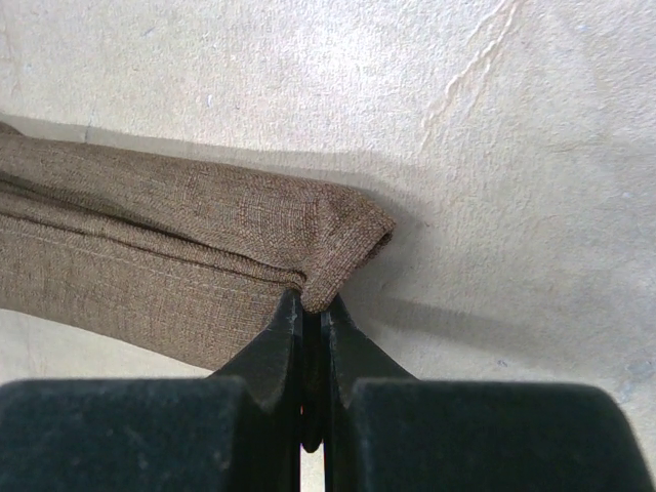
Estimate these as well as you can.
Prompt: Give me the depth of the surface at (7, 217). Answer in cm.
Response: Approximately 17.7 cm

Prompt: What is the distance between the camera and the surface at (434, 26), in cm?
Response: Approximately 11.0 cm

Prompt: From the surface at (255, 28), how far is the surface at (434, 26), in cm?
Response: Approximately 5.1 cm

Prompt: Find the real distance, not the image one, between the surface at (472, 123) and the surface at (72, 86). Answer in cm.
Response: Approximately 14.3 cm

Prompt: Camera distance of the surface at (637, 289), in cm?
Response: Approximately 11.7 cm

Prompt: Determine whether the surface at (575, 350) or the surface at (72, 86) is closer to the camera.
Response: The surface at (575, 350)

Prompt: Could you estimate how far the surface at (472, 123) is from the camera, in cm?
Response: Approximately 11.6 cm

